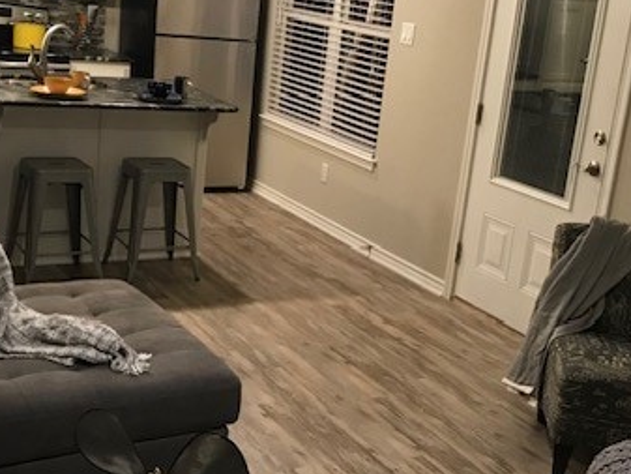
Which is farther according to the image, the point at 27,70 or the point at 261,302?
the point at 27,70

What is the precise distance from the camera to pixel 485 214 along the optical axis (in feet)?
16.8

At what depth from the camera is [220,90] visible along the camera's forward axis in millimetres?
7087

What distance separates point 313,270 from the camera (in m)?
5.63

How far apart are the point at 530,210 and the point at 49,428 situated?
9.47 ft

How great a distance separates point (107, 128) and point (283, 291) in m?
1.24

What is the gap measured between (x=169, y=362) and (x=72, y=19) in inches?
193

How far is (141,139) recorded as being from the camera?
5.20 meters

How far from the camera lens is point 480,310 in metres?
5.18

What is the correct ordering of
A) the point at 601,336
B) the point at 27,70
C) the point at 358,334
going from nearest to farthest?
the point at 601,336 < the point at 358,334 < the point at 27,70

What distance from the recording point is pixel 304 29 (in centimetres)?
683

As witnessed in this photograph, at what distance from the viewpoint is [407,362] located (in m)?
4.43

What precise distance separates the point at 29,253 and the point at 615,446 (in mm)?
2967

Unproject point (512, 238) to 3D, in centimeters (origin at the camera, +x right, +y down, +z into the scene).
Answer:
(97, 1, 494)

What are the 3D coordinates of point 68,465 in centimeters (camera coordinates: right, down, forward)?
(-66, 61, 264)

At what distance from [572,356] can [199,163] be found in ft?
8.38

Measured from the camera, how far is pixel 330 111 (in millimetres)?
6549

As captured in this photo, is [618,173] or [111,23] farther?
[111,23]

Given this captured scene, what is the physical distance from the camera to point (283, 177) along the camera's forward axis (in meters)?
7.01

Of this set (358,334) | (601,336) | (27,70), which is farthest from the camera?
(27,70)

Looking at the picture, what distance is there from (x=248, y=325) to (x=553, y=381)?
1619mm

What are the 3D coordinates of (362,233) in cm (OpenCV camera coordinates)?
(29, -2, 614)
